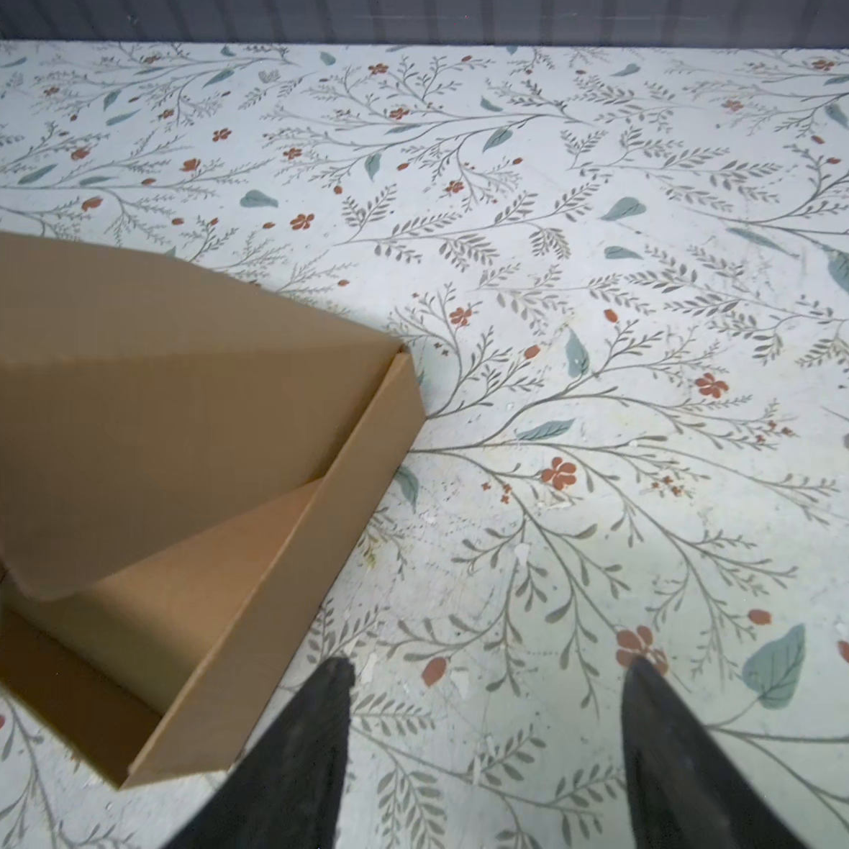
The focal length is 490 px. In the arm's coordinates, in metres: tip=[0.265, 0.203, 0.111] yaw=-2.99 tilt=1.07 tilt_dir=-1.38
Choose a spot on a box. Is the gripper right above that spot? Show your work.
Box: at (173, 427)
Where the gripper would land: (502, 720)
Error right in the image ≈ -0.073 m
Error up in the image ≈ 0.052 m
Image right, in the arm's axes = (cos(yaw), sin(yaw)) = (cos(-2.99), sin(-2.99)) = (-0.989, -0.151)
Image up, in the arm's axes = (-sin(yaw), cos(yaw)) = (0.151, -0.989)
Move = error right · image right + error up · image up = -0.073 · (-0.989, -0.151) + 0.052 · (0.151, -0.989) = (0.080, -0.040) m
Target = tip + move = (0.265, 0.203) + (0.080, -0.040) = (0.345, 0.163) m
Length of the move = √(0.080² + (-0.040)²) = 0.089 m
Lined up (within 0.02 m)? 0.089 ≥ 0.02, so no
